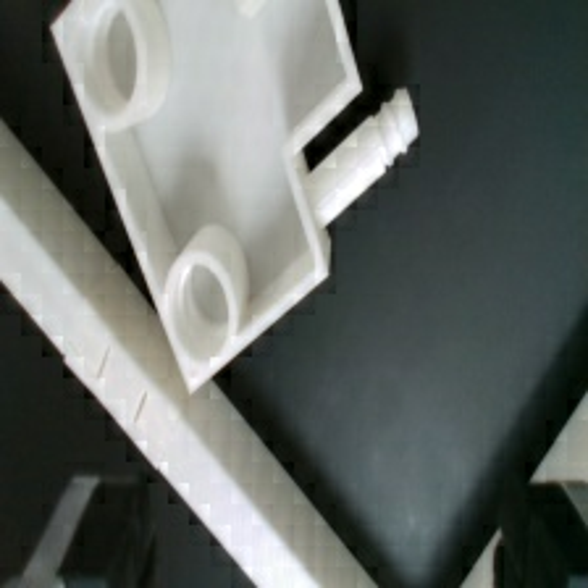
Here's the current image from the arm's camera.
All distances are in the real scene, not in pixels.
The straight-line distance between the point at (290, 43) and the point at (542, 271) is 0.130 m.
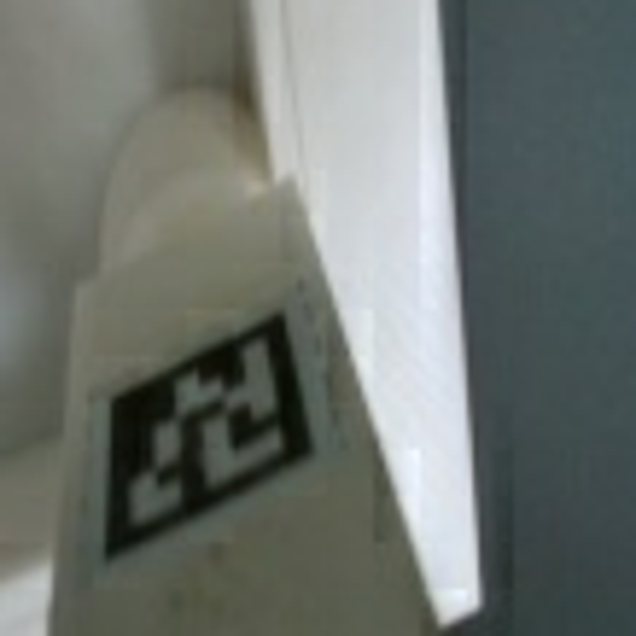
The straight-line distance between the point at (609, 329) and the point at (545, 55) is 0.035 m.
